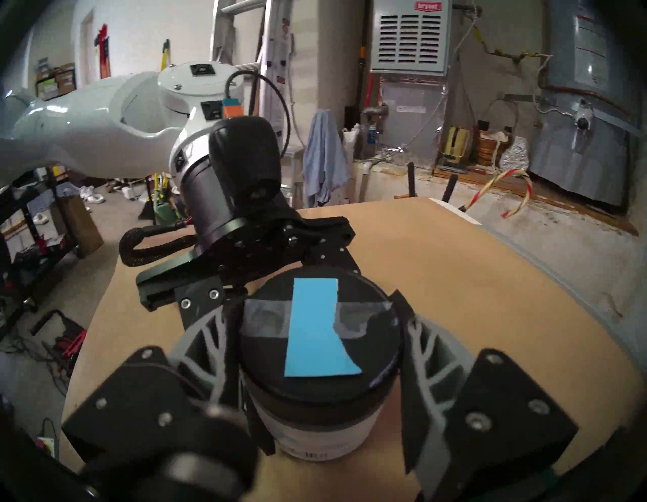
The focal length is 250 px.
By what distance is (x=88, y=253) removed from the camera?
1.593m

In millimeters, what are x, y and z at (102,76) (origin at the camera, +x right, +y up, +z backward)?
(-2621, 2040, -2256)

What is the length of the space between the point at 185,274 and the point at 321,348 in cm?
10.3

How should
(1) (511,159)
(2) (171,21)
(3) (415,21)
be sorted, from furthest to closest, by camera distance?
(2) (171,21) > (1) (511,159) > (3) (415,21)

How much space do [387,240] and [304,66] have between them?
1305 mm

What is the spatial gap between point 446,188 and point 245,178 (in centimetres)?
99.6

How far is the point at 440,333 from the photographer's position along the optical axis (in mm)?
87

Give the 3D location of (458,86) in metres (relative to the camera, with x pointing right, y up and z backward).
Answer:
(0.908, 1.038, -1.433)

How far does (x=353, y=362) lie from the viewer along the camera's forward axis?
0.282ft

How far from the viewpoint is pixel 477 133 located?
127.0cm

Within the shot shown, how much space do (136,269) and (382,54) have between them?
1311 millimetres

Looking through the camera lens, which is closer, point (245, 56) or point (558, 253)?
point (558, 253)

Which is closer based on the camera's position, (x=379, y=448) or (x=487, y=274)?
(x=379, y=448)

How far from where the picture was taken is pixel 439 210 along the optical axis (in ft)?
1.243

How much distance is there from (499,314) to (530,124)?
1615mm

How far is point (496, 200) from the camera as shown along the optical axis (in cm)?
104.8

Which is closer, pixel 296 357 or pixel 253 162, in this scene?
pixel 296 357

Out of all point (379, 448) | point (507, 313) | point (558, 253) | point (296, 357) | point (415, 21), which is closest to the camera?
point (296, 357)

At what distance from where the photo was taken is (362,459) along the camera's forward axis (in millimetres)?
118

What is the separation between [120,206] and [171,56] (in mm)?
1545

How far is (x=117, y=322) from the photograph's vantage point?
0.611ft

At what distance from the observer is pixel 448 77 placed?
1047mm

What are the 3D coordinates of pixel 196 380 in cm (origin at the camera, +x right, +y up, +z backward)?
(-3.8, -4.1, -6.9)
